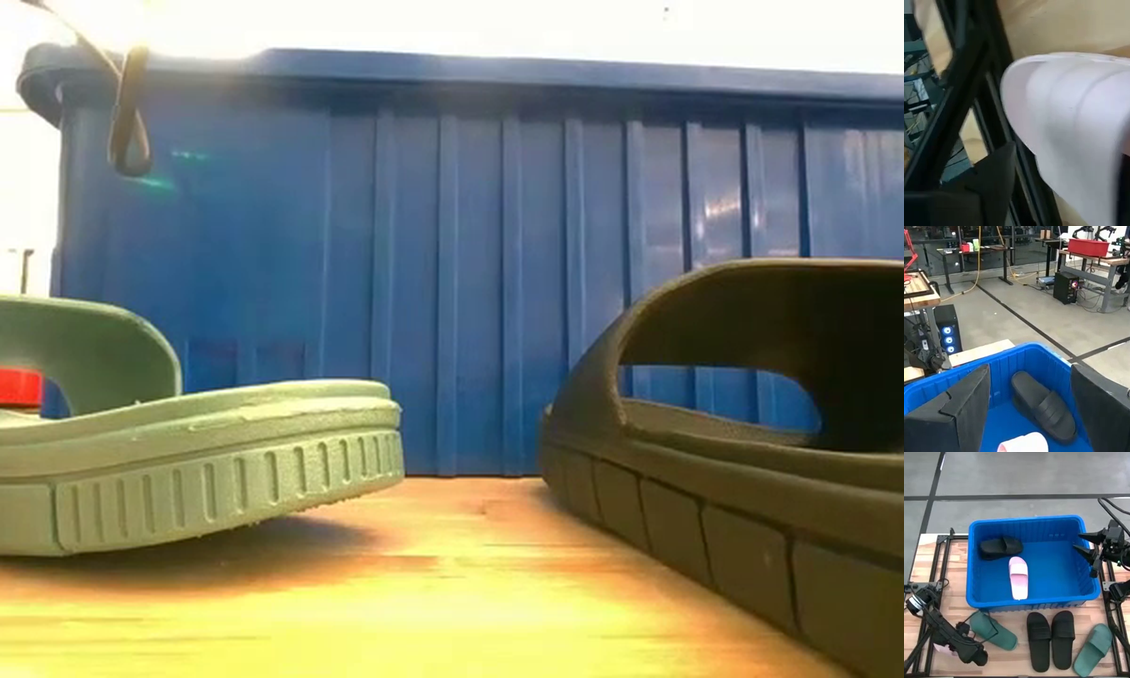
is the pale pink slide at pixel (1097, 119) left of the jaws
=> No.
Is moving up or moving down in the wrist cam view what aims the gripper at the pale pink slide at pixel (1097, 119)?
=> up
